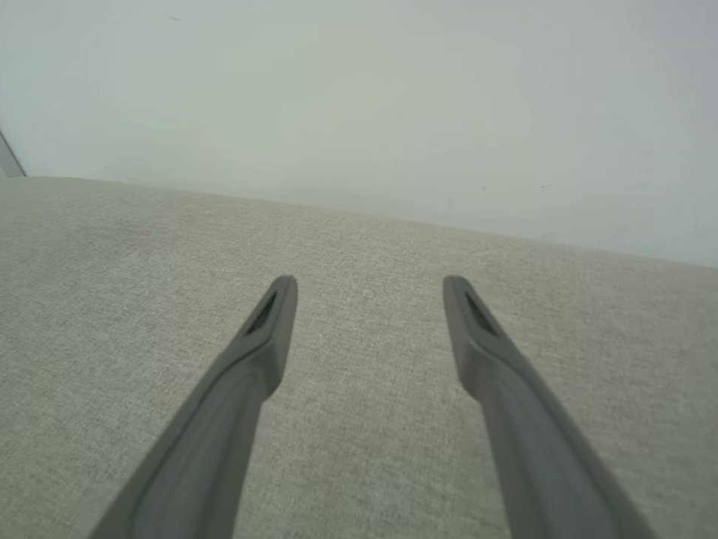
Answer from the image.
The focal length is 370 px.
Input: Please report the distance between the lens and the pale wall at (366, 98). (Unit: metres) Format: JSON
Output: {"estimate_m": 0.444}
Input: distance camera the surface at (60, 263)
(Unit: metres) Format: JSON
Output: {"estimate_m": 0.277}
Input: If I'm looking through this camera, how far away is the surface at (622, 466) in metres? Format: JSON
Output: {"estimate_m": 0.143}
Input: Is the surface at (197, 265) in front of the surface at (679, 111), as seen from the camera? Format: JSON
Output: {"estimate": true}
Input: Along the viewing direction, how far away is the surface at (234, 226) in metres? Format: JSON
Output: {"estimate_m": 0.322}
